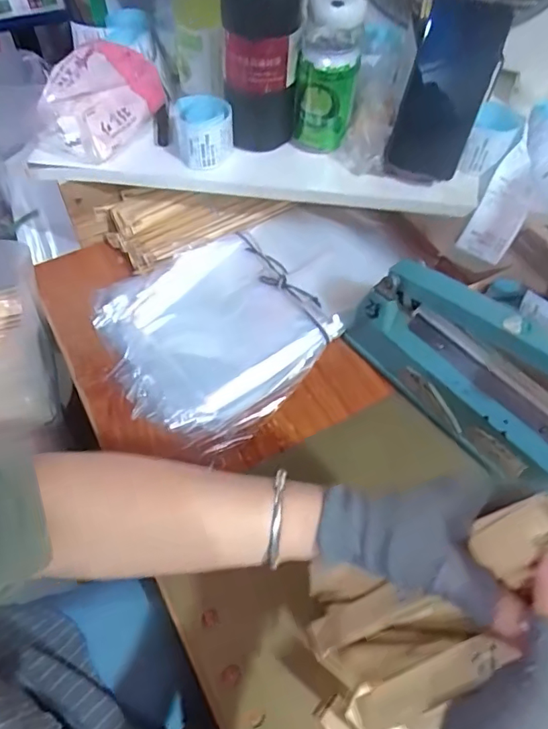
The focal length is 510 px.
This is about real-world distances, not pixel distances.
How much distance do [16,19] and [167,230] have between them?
97.2cm

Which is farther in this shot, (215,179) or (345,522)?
(215,179)

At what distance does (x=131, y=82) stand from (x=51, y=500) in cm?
52.4

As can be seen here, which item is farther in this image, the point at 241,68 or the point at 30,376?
the point at 30,376

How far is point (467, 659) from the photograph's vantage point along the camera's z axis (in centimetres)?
27.6

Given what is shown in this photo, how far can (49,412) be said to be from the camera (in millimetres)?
605

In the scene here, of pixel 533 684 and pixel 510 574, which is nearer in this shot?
pixel 533 684

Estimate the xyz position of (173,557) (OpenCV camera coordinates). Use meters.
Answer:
(-0.064, 0.121, 0.322)

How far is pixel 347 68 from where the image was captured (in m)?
0.529

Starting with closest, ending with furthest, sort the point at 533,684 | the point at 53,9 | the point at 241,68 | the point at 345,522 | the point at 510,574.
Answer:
the point at 533,684
the point at 510,574
the point at 345,522
the point at 241,68
the point at 53,9

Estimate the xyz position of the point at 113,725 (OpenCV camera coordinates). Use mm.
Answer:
(-130, 293, 413)

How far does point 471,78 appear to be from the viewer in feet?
1.659

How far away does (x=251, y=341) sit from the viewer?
585mm

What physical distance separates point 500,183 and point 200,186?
13.27 inches

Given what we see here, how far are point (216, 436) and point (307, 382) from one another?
0.119m

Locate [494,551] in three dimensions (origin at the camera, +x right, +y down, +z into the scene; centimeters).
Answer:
(11.5, 9.7, 26.8)

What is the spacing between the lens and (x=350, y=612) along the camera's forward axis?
0.365m

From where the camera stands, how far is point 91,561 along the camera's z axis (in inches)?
12.56

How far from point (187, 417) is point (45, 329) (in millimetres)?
200

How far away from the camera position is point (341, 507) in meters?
0.308

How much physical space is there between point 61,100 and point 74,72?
34 mm

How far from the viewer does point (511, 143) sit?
56.7 cm

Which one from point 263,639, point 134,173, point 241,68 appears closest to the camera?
point 263,639
